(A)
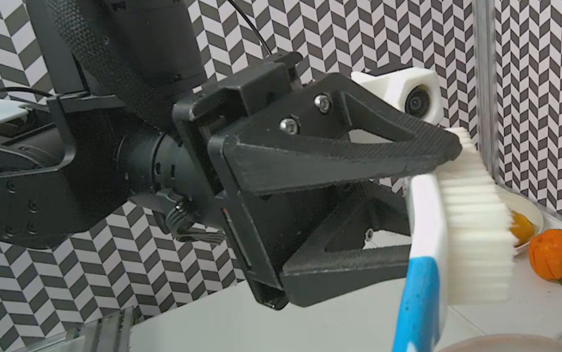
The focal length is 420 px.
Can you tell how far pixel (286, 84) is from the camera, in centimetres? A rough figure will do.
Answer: 18
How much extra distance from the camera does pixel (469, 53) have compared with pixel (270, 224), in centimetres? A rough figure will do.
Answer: 58
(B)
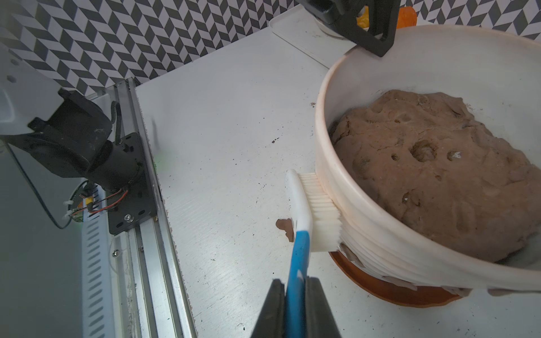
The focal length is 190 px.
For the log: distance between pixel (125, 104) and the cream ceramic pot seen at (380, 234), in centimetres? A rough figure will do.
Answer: 55
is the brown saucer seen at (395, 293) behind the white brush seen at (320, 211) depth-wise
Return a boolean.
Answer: True
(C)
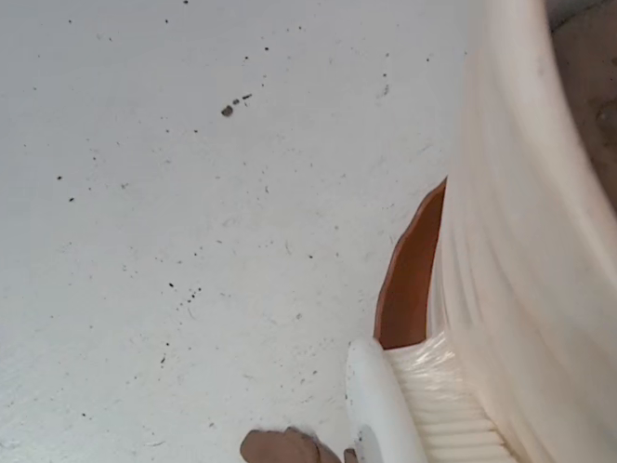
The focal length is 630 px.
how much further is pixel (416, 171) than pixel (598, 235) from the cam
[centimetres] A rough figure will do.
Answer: 21
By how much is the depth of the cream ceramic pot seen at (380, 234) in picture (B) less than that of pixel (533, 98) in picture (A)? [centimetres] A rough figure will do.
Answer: 54
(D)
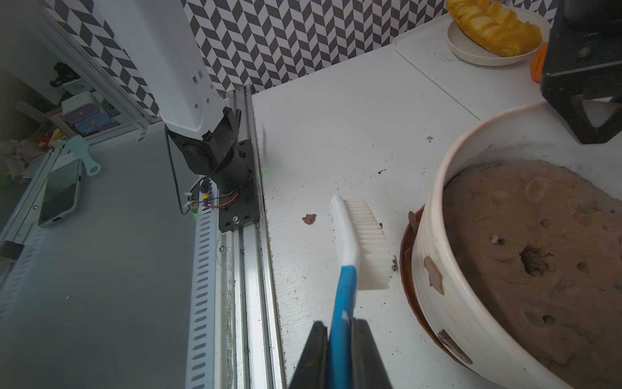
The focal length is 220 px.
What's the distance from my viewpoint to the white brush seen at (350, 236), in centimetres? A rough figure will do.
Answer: 12
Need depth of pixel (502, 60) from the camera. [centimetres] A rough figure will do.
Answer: 42
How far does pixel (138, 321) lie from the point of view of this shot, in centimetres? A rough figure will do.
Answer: 32
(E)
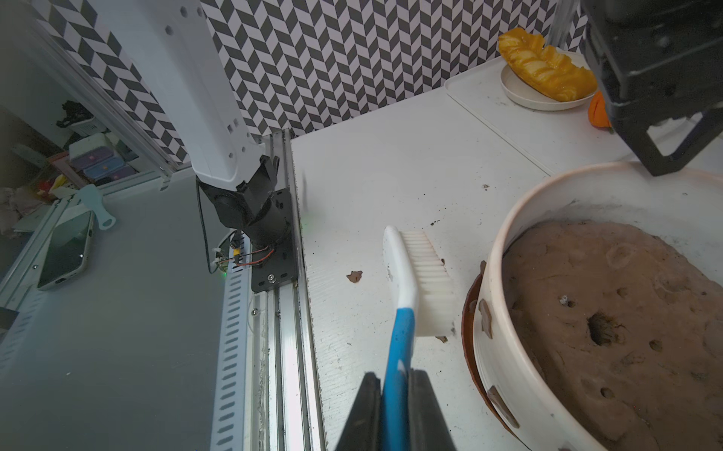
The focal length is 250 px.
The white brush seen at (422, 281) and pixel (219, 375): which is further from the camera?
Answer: pixel (219, 375)
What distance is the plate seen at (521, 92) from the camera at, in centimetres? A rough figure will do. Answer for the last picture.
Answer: 51
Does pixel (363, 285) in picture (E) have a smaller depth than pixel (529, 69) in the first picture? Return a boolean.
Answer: True
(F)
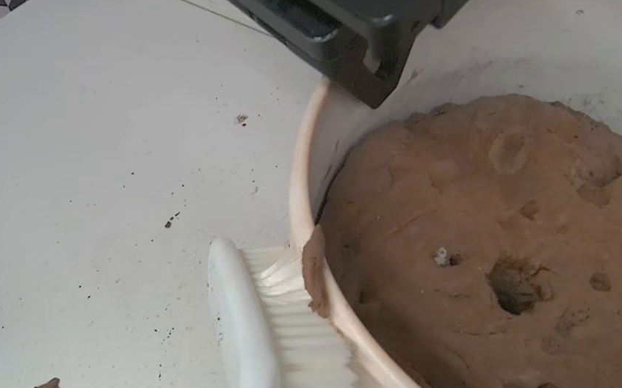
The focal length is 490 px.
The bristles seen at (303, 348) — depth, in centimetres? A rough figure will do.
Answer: 12
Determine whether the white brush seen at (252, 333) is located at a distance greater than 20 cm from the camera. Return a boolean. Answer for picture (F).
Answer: False
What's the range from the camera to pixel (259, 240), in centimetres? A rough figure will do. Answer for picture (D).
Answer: 36
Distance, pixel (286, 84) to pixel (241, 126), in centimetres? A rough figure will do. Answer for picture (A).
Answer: 4
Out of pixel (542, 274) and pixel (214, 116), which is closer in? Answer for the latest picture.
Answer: pixel (542, 274)
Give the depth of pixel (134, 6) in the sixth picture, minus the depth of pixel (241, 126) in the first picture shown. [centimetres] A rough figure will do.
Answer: 35
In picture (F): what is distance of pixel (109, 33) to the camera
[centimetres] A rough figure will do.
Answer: 49
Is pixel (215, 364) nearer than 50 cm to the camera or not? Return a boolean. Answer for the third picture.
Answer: True
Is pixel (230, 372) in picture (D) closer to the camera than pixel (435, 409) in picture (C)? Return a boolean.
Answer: False
